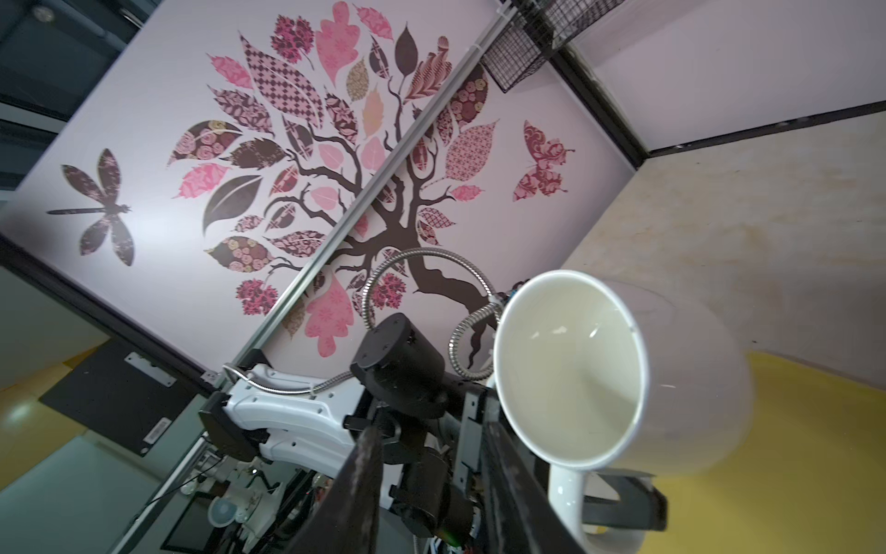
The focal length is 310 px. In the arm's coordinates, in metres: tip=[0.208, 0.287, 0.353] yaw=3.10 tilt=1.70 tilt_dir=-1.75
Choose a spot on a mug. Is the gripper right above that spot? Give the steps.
Mug: at (583, 347)
Going straight down, the gripper lands: below the image
Gap right in the image ≈ 0.051 m
Gap up in the image ≈ 0.083 m
Image right, in the arm's axes = (cos(yaw), sin(yaw)) = (cos(3.10), sin(3.10)) = (-0.999, 0.042)
Image up, in the arm's axes = (-sin(yaw), cos(yaw)) = (-0.042, -0.999)
Move = gap right × image right + gap up × image up = 0.051 × (-0.999, 0.042) + 0.083 × (-0.042, -0.999) = (-0.054, -0.081) m
Goal = tip + move = (0.208, 0.287) + (-0.054, -0.081) = (0.154, 0.206) m
Distance to move = √((-0.054)² + (-0.081)²) = 0.097 m
Lined up (within 0.02 m)? 0.097 ≥ 0.02, so no
